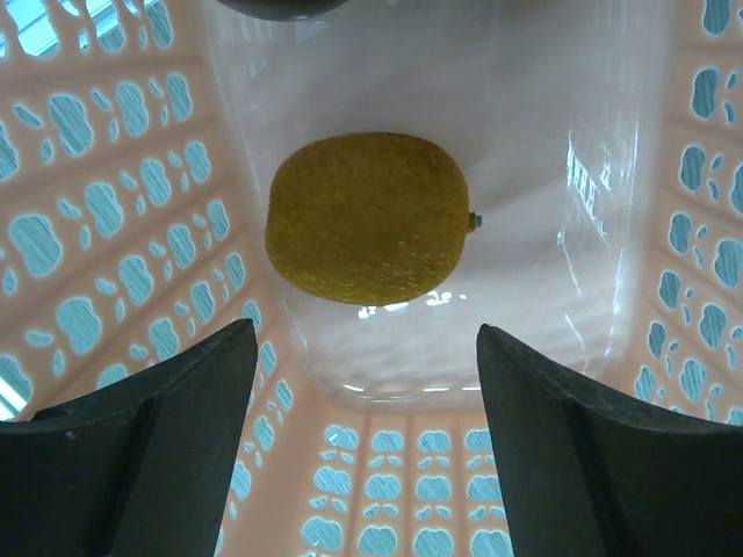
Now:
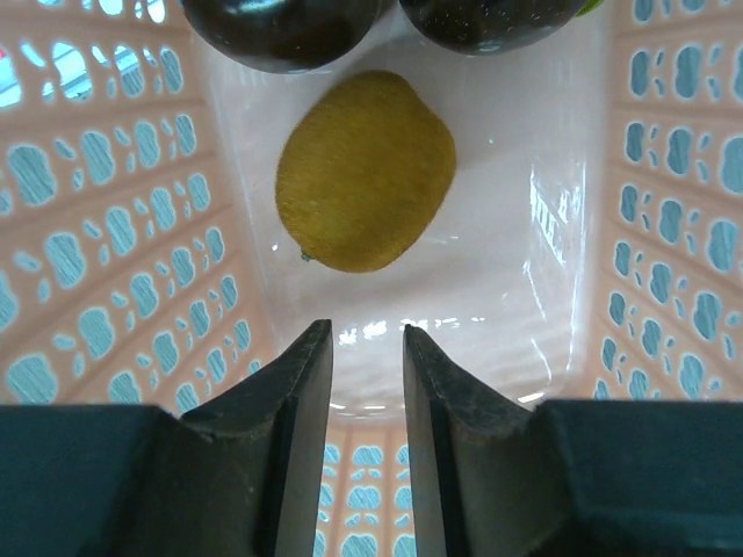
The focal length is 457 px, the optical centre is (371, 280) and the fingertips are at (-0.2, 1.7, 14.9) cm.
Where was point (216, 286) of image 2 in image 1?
[220, 265]
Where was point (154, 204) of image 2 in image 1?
[145, 178]
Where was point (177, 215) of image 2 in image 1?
[172, 189]
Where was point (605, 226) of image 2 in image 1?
[659, 195]
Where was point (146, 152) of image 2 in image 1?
[132, 118]
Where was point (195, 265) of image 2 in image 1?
[196, 243]
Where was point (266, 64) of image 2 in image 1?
[264, 8]
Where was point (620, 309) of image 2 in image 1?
[673, 290]
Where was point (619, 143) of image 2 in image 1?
[683, 95]
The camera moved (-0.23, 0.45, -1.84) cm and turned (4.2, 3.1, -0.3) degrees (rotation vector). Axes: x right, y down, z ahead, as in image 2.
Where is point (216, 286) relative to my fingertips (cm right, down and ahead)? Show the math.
Same point in image 1: (220, 265)
Lens distortion: small
Without the rotation = (220, 265) rotated by (-4.2, -3.1, 0.3) degrees = (192, 298)
Shift in x = 192 - 216 = -24 px
Pixels from centre = 192 - 371 = -179 px
Depth = (focal length · move right - pixels from centre · move ahead) / shift = (457 · (-0.23) - (-179) · (-1.84)) / (-24) = (-105.11 - 329.36) / (-24) = -434.47 / (-24) = 18.1 cm
Right of the camera = (x - centre x) · depth / focal length = (216 - 371) · 18.1 / 457 = -6.1 cm
Down from the camera = (y - centre y) · depth / focal length = (286 - 280) · 18.1 / 457 = 0.2 cm
Offset = (right, down, depth) - fingertips = (-6.1, 0.2, 18.1) - (-0.2, 1.7, 14.9) = (-5.9, -1.5, 3.2) cm
Between the fingers? no
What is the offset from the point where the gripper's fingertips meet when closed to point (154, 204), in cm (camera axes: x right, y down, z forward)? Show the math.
Same point in image 1: (145, 178)
Lens distortion: small
Without the rotation = (145, 178) rotated by (-4.2, -3.1, 0.3) degrees = (117, 209)
Shift in x = 117 - 154 = -37 px
Pixels from centre = 117 - 371 = -254 px
Depth = (focal length · move right - pixels from centre · move ahead) / shift = (457 · (-0.23) - (-254) · (-1.84)) / (-37) = (-105.11 - 467.36) / (-37) = -572.47 / (-37) = 15.5 cm
Right of the camera = (x - centre x) · depth / focal length = (154 - 371) · 15.5 / 457 = -7.4 cm
Down from the camera = (y - centre y) · depth / focal length = (204 - 280) · 15.5 / 457 = -2.6 cm
Offset = (right, down, depth) - fingertips = (-7.4, -2.6, 15.5) - (-0.2, 1.7, 14.9) = (-7.2, -4.3, 0.6) cm
Between the fingers? no
